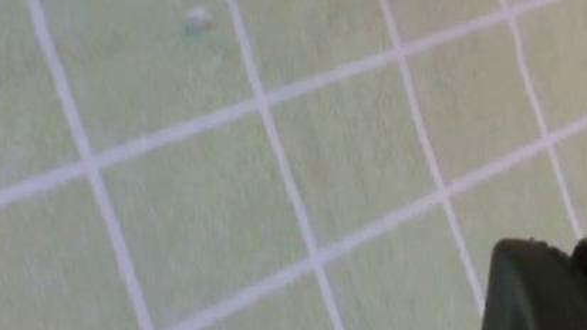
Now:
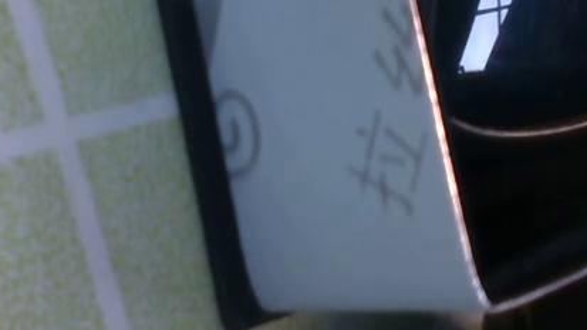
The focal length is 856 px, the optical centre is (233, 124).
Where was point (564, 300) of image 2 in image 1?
on the gripper
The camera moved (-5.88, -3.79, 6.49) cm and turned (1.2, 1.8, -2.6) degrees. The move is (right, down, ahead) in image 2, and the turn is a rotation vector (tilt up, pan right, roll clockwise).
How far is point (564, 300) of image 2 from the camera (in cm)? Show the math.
In image 1: it moves with the camera, so can't triangulate
Estimated depth ≈ 9.3 cm
